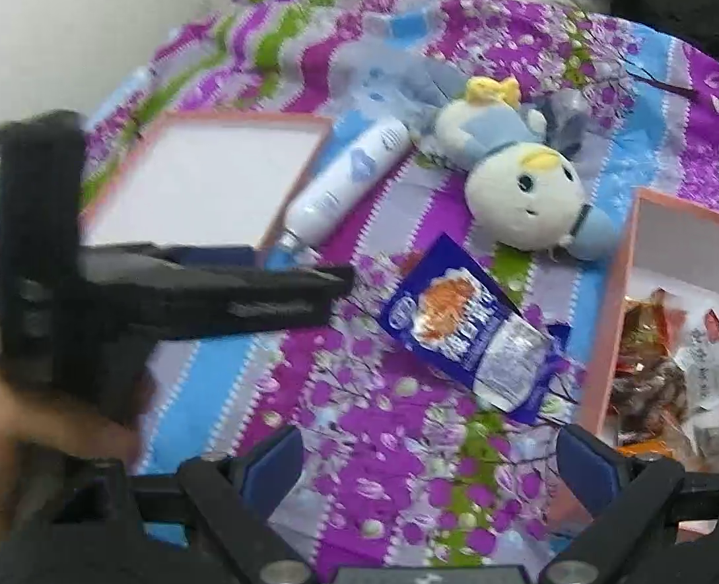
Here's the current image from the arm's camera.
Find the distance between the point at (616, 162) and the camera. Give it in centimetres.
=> 58.2 cm
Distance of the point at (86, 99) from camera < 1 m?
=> No
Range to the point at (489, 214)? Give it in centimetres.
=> 51.2 cm
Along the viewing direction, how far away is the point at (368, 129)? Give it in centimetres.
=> 63.3 cm
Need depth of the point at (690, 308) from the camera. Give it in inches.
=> 18.8 in
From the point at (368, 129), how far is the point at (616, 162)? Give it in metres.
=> 0.339 m
